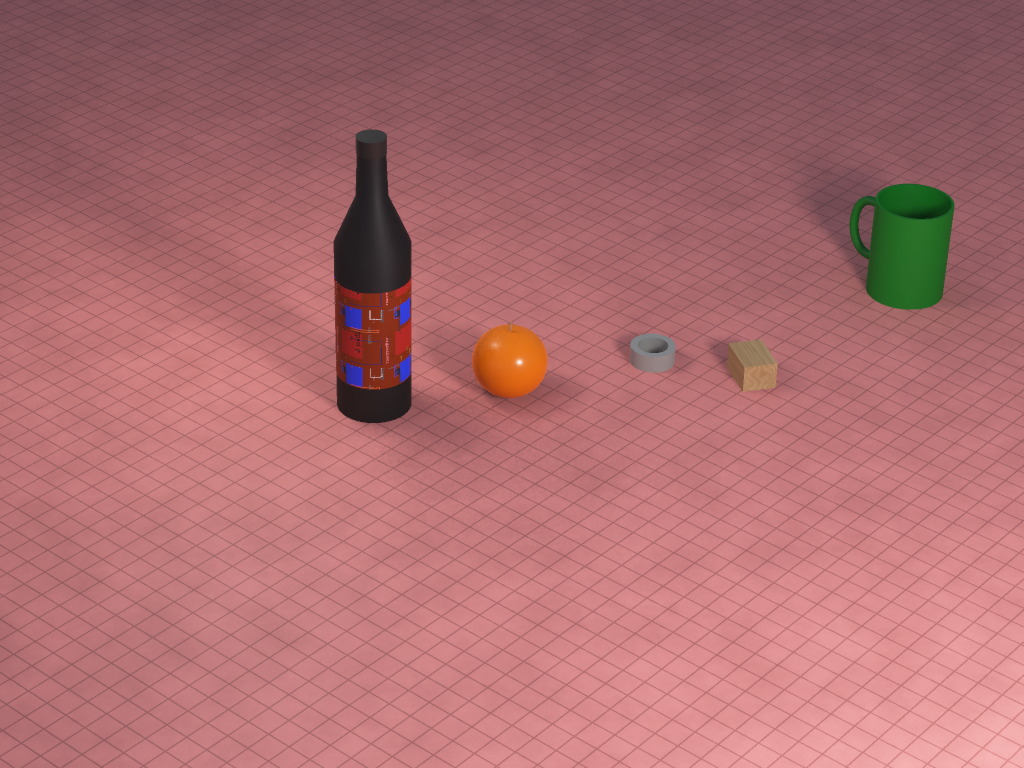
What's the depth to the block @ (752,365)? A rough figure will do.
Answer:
2.5 m
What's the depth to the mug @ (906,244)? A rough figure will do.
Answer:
2.6 m
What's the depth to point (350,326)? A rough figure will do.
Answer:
2.4 m
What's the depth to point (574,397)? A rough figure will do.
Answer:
2.5 m
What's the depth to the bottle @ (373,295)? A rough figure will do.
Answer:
2.4 m
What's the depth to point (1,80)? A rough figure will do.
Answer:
3.1 m
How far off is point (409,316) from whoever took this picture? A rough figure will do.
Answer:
2.4 m
